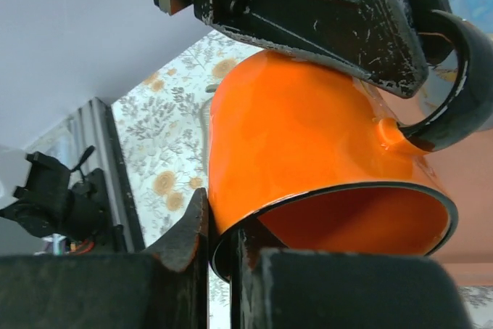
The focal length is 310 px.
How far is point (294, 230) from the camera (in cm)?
15.1
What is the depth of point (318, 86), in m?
0.11
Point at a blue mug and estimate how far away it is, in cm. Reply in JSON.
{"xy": [488, 2], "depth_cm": 23.1}
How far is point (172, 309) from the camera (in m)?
0.04
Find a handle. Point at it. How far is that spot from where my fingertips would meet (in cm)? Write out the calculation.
Where the fingertips would meet: pixel (221, 197), depth ≈ 14.9 cm
Handle: pixel (467, 109), depth ≈ 9.1 cm
Ahead = object depth - fingertip depth = 9.1 - 14.9 = -5.8 cm
Right of the fingertips ≈ 7.2 cm
Down from the fingertips ≈ -3.3 cm
Distance = sqrt(ahead^2 + right^2 + down^2) = sqrt((-5.8)^2 + 7.2^2 + (-3.3)^2) = 9.8 cm
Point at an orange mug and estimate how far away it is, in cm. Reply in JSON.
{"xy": [319, 169], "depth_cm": 9.2}
